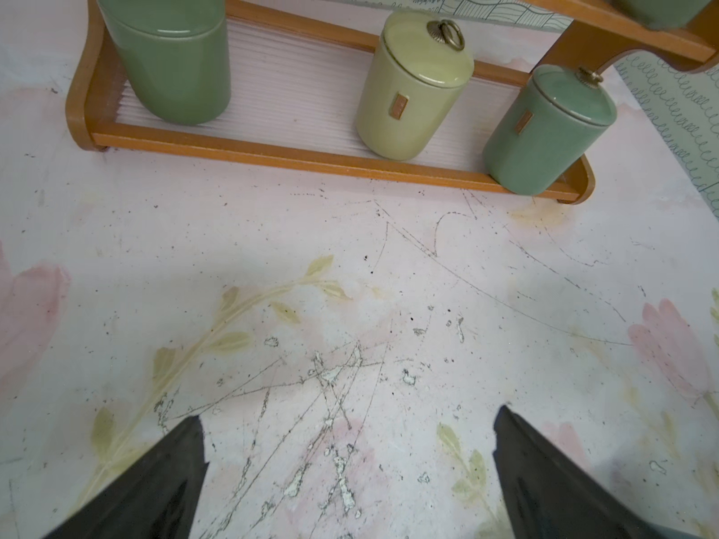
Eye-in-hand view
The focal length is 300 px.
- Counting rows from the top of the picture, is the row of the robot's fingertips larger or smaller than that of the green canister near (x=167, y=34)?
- The row number is larger for the robot's fingertips.
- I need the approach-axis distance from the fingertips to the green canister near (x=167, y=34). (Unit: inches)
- Along the tool axis, the green canister near (x=167, y=34) sits beyond the tool tip by 6.5 inches.
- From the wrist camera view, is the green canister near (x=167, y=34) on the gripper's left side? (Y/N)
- Y.
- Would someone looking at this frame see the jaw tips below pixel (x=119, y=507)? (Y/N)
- N.
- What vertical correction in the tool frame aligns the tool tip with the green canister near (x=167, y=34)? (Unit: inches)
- In the gripper frame, the vertical correction needed to align with the green canister near (x=167, y=34) is 4.8 inches up.
